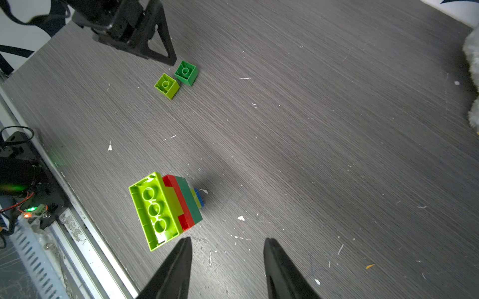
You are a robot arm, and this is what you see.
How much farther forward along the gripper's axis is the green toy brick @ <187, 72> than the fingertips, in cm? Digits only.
28.2
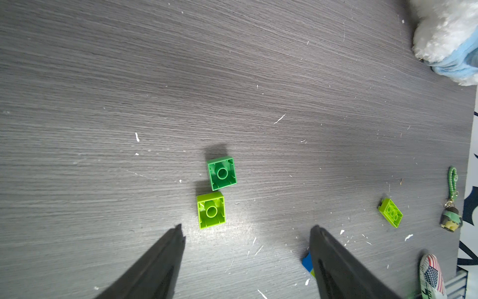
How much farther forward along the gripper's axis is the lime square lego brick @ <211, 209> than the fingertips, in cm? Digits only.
8.9
